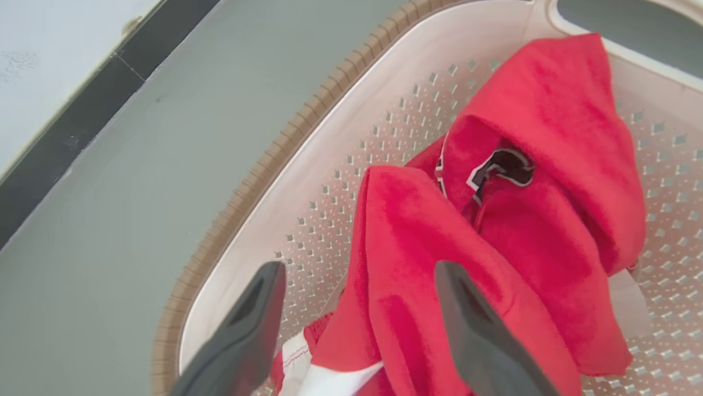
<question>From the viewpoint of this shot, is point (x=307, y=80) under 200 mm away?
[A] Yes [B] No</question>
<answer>[B]</answer>
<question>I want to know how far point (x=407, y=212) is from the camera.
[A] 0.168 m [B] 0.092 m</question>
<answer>[A]</answer>
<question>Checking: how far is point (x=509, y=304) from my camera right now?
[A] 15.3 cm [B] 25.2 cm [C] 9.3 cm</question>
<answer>[A]</answer>
